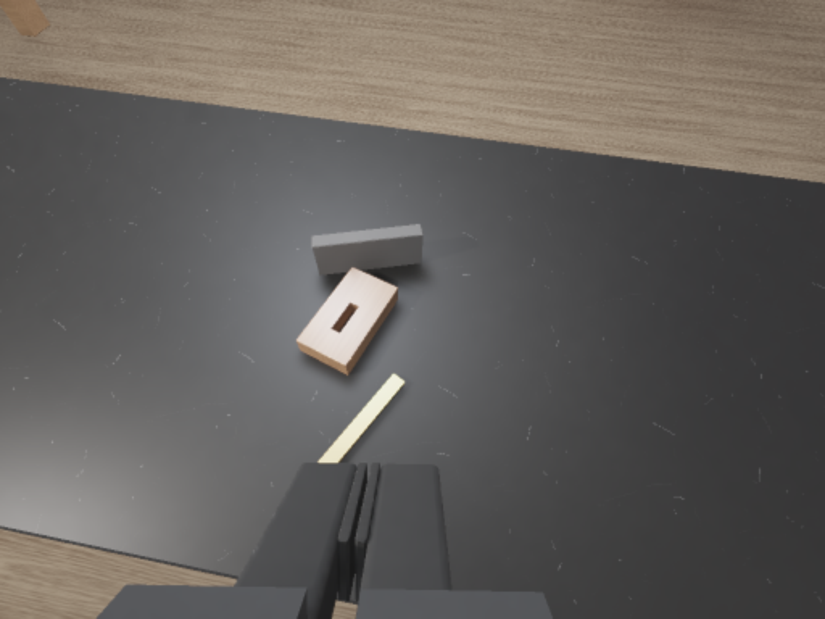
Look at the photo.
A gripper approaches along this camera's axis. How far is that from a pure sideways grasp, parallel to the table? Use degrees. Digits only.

58

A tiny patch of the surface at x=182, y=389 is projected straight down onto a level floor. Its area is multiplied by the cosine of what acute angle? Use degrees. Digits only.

0

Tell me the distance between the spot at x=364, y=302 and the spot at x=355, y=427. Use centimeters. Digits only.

11.1

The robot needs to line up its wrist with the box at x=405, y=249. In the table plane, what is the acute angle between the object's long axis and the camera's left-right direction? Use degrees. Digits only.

10

